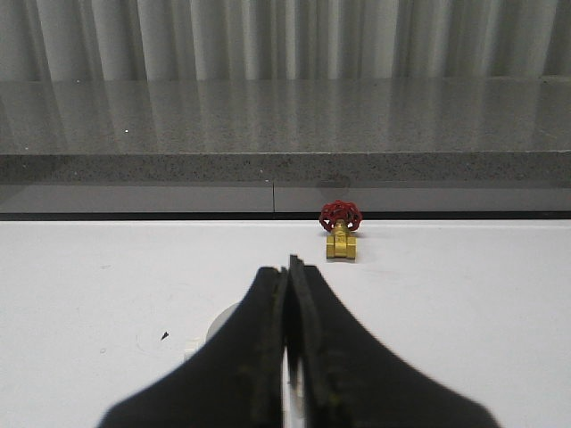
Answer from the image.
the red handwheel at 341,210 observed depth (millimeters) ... 526
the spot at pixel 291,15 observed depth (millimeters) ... 1017
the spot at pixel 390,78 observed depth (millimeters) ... 1071
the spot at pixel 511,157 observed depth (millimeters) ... 532
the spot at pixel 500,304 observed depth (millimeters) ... 414
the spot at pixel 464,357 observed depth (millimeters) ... 356
